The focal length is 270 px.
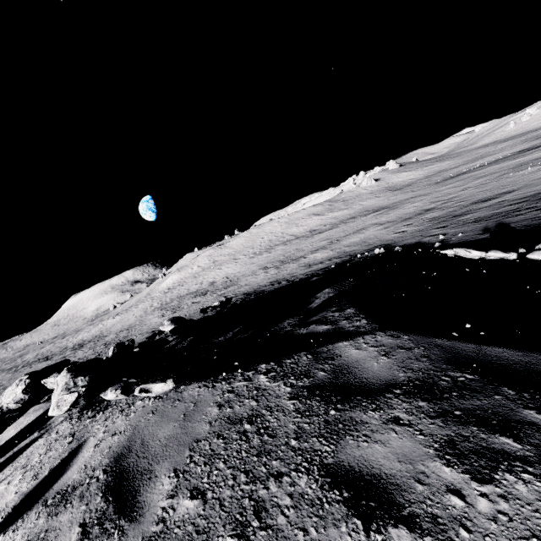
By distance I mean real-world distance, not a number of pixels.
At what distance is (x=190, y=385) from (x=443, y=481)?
11.2 feet

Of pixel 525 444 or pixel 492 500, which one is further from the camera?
pixel 525 444

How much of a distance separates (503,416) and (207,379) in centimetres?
363

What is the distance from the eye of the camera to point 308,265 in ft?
104

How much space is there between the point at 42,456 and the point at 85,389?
59.0 inches

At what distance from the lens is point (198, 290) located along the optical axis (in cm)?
5328

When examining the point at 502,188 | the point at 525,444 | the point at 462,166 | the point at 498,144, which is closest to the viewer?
the point at 525,444

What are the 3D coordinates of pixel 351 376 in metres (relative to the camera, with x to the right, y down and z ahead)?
(0.99, 1.30, 3.33)

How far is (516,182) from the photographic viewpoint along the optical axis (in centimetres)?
2819

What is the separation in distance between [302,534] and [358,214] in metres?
56.3

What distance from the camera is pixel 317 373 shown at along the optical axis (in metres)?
3.59

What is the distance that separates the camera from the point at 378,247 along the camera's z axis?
25.2m

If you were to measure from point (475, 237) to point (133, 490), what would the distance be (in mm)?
18716

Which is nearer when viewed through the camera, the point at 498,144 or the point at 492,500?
the point at 492,500

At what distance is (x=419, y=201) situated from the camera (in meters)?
40.5

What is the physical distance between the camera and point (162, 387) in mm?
3730

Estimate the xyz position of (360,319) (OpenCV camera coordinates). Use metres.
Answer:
(1.67, 0.90, 5.02)

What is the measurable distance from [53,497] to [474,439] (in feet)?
14.6

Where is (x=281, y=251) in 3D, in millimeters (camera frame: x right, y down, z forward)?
(2150, -3584, 50969)

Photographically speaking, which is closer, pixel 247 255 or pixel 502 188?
pixel 502 188

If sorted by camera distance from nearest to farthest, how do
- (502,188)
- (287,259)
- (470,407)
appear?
1. (470,407)
2. (502,188)
3. (287,259)

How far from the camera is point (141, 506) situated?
2.49m

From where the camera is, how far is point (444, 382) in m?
2.82
